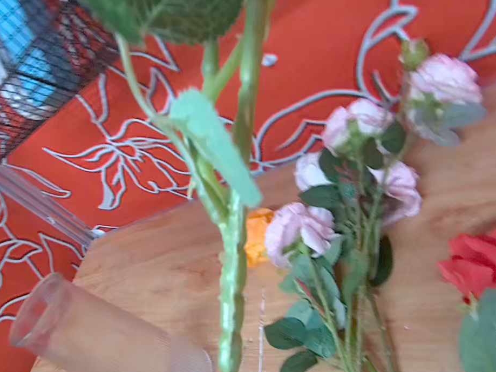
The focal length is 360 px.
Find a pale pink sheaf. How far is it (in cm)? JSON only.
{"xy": [299, 222], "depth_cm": 36.8}
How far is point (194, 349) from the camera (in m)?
0.424
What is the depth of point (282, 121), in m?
0.521
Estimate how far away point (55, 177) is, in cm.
76.9
